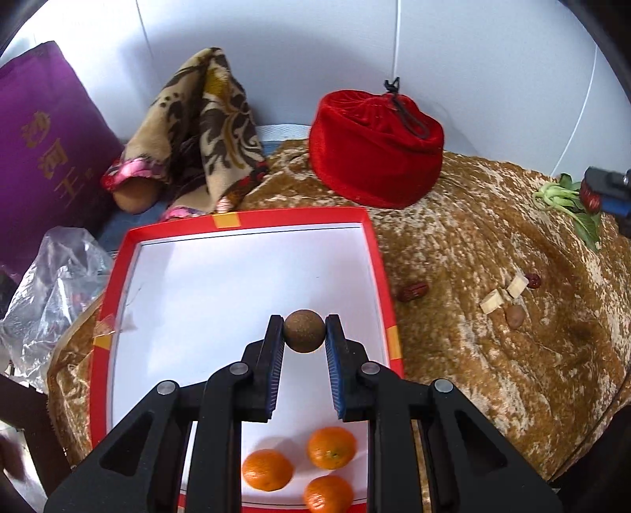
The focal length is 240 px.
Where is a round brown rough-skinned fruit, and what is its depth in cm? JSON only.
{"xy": [305, 330], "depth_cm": 10.6}
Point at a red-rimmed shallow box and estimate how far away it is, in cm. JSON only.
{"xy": [252, 221], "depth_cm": 22.1}
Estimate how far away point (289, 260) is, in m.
0.22
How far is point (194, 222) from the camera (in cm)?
21.7
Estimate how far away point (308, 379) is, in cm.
16.1
